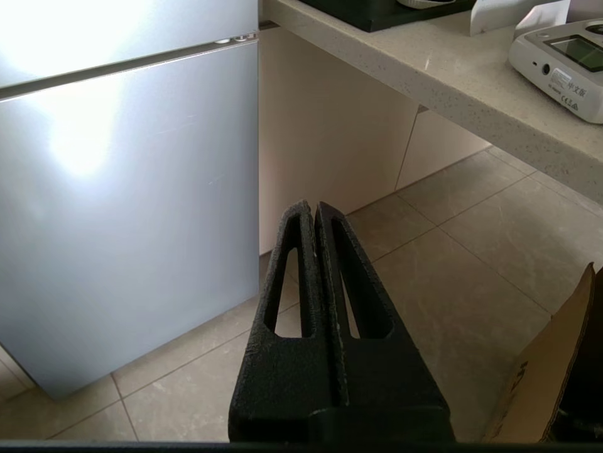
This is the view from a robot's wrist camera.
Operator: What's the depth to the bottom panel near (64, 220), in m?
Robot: 0.711 m
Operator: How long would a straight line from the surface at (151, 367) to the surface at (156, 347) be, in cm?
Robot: 5.7 cm
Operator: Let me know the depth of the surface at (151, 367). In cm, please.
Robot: 110.7 cm
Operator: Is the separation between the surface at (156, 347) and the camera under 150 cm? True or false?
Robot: true
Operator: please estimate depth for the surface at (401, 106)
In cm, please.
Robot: 130.1 cm
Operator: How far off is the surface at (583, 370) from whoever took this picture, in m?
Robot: 1.183 m
